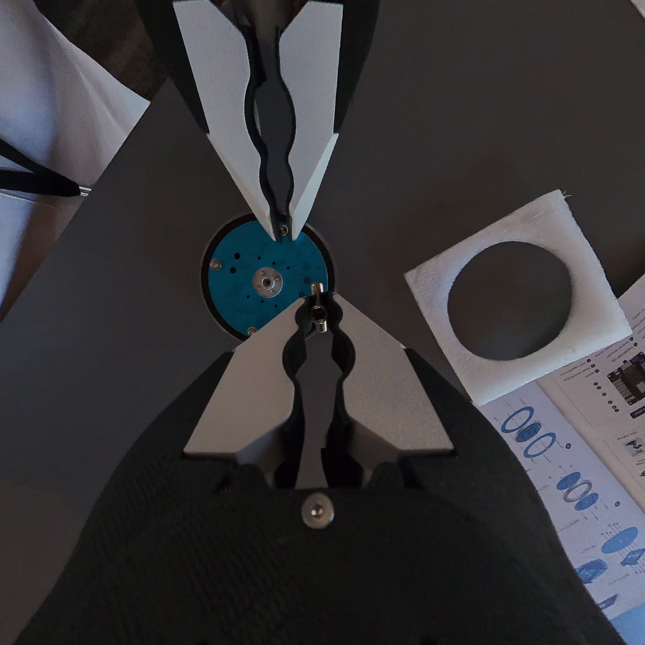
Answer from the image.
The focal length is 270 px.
Tell which is farther away: the point at (370, 395) or the point at (462, 11).
The point at (462, 11).
What's the depth of the point at (533, 447) in this frame?
Roughly 23.7cm.
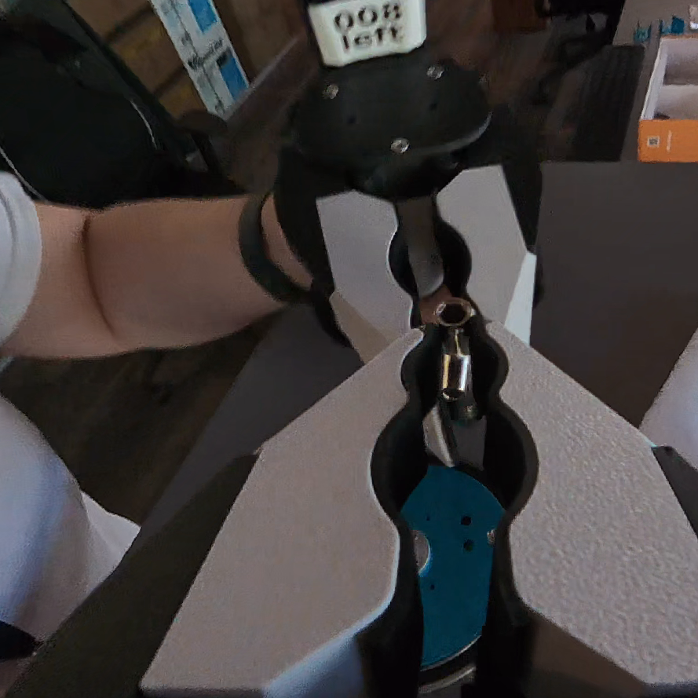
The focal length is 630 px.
Tell which is farther away: the point at (18, 92) or the point at (578, 35).
The point at (578, 35).
What's the depth of the point at (536, 517) in this frame?
Roughly 7.9cm.
